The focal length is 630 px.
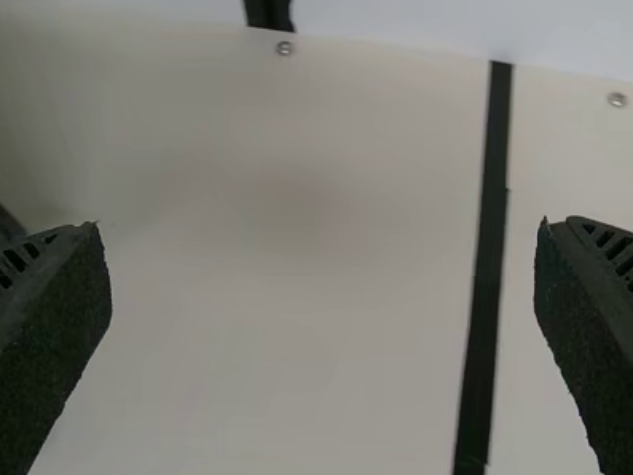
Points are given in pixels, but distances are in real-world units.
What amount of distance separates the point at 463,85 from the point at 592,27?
9.9 cm

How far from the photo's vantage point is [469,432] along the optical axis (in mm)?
350

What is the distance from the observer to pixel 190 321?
38.7cm

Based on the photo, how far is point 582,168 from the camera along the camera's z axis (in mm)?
423

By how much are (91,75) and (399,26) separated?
234mm

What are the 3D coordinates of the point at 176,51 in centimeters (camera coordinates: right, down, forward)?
(-10.8, -14.4, 48.5)

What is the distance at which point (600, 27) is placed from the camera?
0.418 metres

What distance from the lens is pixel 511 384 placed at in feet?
1.181

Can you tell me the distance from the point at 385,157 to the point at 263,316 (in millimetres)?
139

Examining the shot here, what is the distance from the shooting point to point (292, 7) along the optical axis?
18.45 inches

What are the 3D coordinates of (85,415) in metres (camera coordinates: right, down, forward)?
(-0.128, 0.098, 0.365)

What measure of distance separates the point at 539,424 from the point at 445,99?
23.4 centimetres

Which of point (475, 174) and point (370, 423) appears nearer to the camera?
point (370, 423)

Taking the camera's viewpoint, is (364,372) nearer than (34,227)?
Yes

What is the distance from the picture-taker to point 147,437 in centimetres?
35.8

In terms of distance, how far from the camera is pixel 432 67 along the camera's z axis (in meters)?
0.468

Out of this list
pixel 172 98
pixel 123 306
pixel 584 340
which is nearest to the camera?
pixel 584 340

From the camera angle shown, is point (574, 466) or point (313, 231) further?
point (313, 231)

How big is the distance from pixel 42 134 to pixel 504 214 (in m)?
0.327

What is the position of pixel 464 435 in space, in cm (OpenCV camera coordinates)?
(8.3, 11.0, 34.9)

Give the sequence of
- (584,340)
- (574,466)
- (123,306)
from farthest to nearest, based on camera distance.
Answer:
(123,306) > (574,466) > (584,340)

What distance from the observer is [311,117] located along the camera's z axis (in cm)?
45.1

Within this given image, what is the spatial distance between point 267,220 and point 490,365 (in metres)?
0.167
